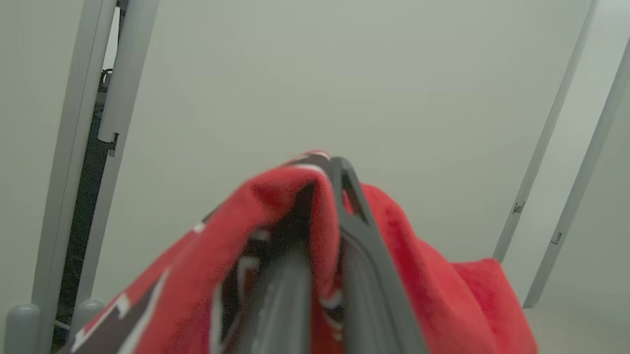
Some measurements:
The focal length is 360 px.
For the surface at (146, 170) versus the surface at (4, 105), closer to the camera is the surface at (4, 105).
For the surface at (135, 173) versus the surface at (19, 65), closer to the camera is the surface at (19, 65).
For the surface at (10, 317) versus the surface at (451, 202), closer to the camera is the surface at (10, 317).
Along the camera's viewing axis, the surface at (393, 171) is 77.9 centimeters out.
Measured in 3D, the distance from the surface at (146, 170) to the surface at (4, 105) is 17.9 centimeters.
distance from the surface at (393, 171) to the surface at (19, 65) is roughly 64.3 centimeters
